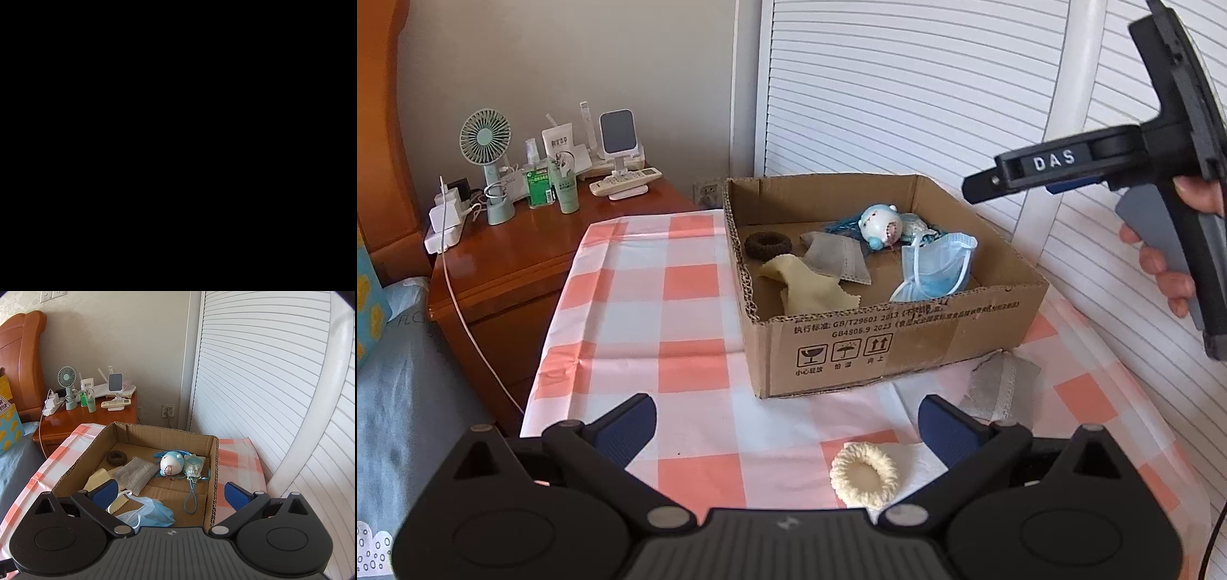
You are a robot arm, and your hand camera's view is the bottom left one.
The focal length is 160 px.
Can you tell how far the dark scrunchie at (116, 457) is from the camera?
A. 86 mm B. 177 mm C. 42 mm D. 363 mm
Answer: D
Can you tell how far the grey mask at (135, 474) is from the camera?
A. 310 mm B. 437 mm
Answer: A
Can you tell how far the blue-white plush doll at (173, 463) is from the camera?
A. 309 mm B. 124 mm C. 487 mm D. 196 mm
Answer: A
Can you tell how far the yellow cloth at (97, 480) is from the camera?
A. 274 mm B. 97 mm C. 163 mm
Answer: A
